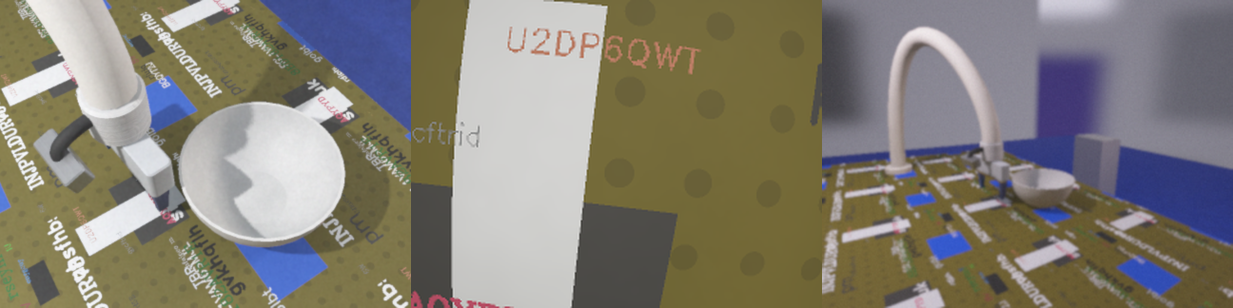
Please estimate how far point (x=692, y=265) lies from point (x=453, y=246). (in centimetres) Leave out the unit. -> 7.2
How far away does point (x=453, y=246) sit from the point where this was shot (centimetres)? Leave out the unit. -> 10.8
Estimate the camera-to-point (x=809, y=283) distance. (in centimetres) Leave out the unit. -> 11.5
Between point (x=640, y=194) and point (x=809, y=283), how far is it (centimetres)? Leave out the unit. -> 6.5
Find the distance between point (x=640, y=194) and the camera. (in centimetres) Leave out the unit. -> 10.9
